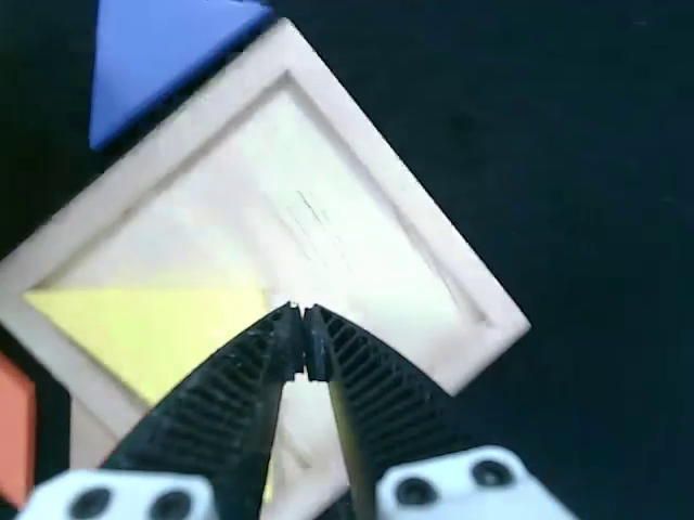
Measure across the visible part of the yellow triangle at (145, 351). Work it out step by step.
Real size ≈ 3.6 cm
Opposite edges: (145, 289), (145, 400)
Size in pixels = 400 − 289 = 111 px
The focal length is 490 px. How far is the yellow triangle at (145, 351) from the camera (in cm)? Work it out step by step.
Distance from the camera = focal length × real size ÷ size in pixels = 490 × 3.6 ÷ 111 = 15.9 cm
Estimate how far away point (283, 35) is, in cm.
15.4
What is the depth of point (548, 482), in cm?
18.6
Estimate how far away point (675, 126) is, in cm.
18.2
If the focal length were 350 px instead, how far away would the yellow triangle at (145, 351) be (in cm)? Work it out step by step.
Distance from the camera = focal length × real size ÷ size in pixels = 350 × 3.6 ÷ 111 = 11.4 cm
